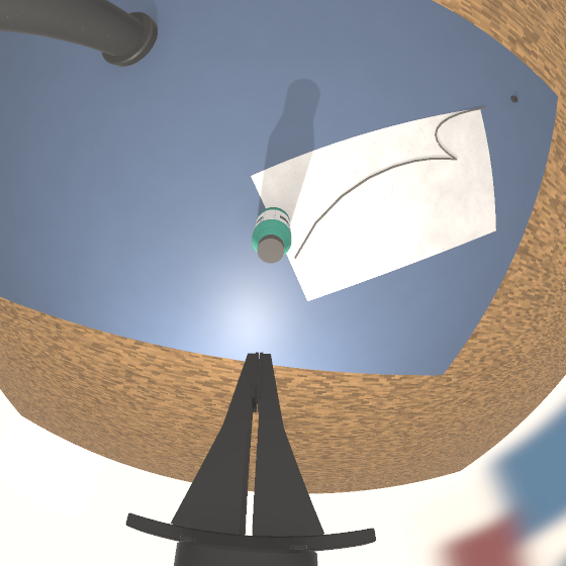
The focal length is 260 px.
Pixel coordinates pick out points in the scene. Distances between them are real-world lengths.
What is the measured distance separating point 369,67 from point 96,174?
44.1 centimetres

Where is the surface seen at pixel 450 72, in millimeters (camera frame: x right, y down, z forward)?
(251, -316, 247)

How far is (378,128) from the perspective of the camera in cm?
30.6

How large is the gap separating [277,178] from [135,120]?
23.3 cm

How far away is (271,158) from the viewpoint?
331 mm

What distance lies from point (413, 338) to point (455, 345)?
13.7 centimetres

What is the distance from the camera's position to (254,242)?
0.310 metres

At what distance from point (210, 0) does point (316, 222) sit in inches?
14.96

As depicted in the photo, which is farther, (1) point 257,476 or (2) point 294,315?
(2) point 294,315

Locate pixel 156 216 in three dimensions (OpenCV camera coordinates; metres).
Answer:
(-0.198, -0.103, 0.369)

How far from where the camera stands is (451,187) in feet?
1.122

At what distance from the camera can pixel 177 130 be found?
30.5 cm

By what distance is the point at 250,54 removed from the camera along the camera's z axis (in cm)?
25.3

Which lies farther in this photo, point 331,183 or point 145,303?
point 145,303

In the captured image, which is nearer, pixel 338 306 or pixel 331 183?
pixel 331 183

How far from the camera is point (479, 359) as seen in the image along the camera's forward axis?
168.2 centimetres

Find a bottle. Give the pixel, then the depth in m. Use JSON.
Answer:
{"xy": [272, 234], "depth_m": 0.292}

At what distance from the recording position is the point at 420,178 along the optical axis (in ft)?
1.111
